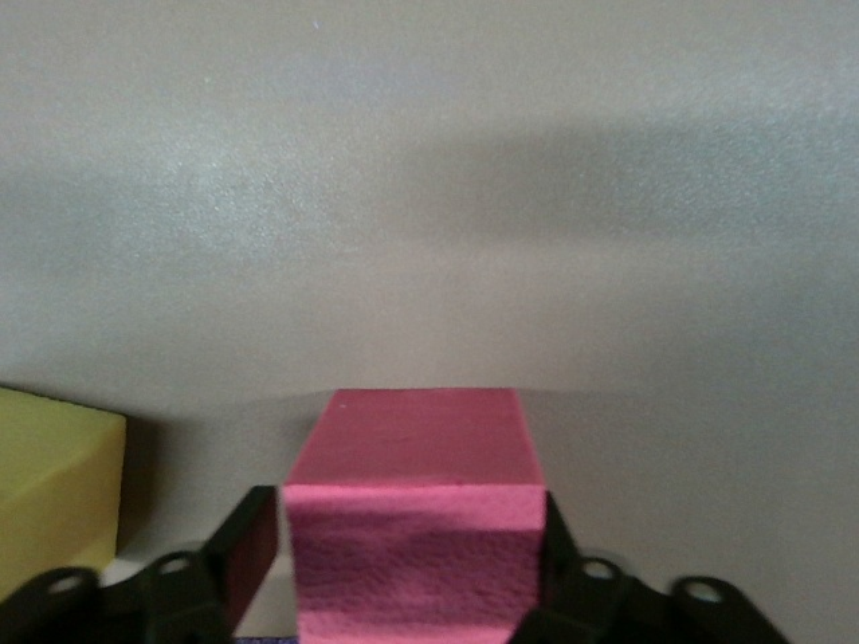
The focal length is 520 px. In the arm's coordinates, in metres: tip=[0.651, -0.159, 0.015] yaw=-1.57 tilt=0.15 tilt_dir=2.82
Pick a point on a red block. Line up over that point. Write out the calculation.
Red block: at (418, 538)
Spot straight below the gripper: (401, 524)
Error right in the image ≈ 0.009 m
Error up in the image ≈ 0.021 m (measured in the arm's xy plane; from this camera angle, the point appears below the landing spot)
Image right, in the arm's axes = (cos(yaw), sin(yaw)) = (cos(-1.57), sin(-1.57)) = (0.001, -1.000)
Image up, in the arm's axes = (-sin(yaw), cos(yaw)) = (1.000, 0.001)
Move = error right · image right + error up · image up = 0.009 · (0.001, -1.000) + 0.021 · (1.000, 0.001) = (0.021, -0.009) m
Target = tip + move = (0.651, -0.159) + (0.021, -0.009) = (0.672, -0.168) m
Distance to move = √(0.021² + (-0.009)²) = 0.023 m
Already lined up (within 0.02 m)? 0.023 ≥ 0.02, so no
